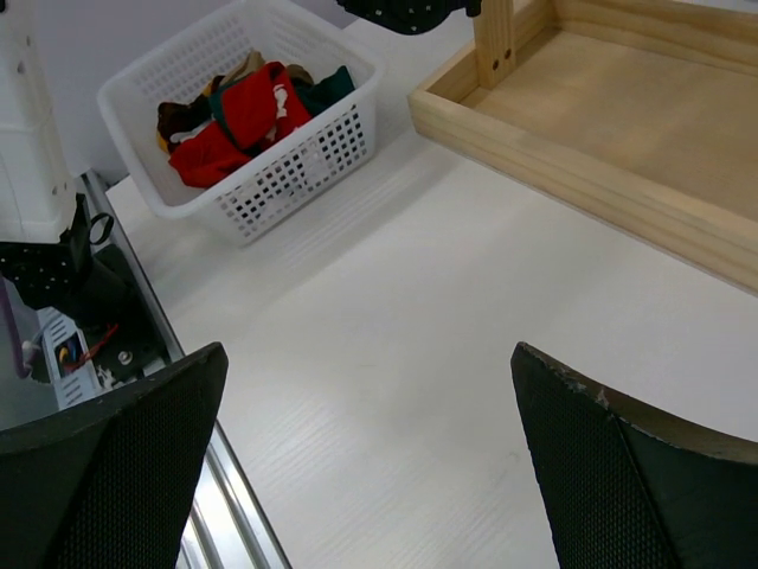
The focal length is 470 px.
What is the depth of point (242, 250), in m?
0.507
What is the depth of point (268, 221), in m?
0.489
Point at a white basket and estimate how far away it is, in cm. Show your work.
Pixel: (306, 162)
Edges: (140, 189), (352, 41)
Span in pixels = √((352 − 140)² + (189 − 41)²) = 259 px
Actual span ≈ 25.9 cm
Depth = focal length × actual span ÷ span in pixels = 470 × 25.9 ÷ 259 = 47.0 cm
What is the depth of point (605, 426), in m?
0.091
